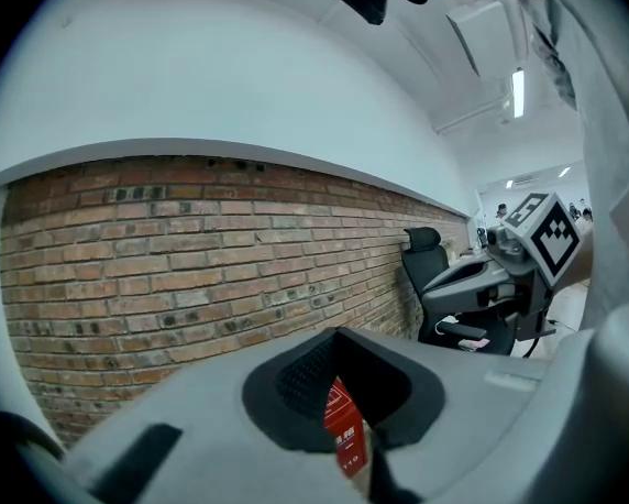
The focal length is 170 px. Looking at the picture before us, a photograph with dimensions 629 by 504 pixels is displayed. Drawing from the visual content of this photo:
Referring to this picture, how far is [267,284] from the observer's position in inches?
24.04

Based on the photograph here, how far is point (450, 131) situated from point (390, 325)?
10.075 feet

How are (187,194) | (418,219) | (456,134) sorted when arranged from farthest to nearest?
(456,134) > (418,219) > (187,194)

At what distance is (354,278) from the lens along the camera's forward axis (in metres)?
0.838

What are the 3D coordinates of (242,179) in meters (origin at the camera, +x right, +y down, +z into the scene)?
(-0.281, -0.275, 0.590)

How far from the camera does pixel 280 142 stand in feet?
1.712

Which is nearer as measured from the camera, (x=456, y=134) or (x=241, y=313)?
(x=241, y=313)

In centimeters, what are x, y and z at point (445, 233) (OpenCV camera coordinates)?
(168.6, -23.1, 175.4)

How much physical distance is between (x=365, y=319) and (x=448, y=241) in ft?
4.974

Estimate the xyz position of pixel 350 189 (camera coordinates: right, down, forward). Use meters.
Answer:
(0.198, -0.352, 0.884)

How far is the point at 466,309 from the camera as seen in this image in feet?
0.429

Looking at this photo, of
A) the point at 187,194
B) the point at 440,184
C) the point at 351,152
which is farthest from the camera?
the point at 440,184

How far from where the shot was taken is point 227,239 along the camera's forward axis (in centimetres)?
55.0

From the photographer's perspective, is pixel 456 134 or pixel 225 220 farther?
pixel 456 134

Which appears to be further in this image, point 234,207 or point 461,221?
point 461,221

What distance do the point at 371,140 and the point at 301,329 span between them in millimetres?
1057

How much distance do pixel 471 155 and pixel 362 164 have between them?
3753 mm

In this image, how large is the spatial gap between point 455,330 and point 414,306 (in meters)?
0.573

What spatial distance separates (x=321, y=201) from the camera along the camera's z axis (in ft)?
2.536

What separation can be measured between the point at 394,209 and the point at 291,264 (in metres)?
0.880

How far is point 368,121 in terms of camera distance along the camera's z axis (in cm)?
84.1

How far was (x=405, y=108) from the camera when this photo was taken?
1.277 m

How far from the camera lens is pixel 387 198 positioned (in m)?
1.074
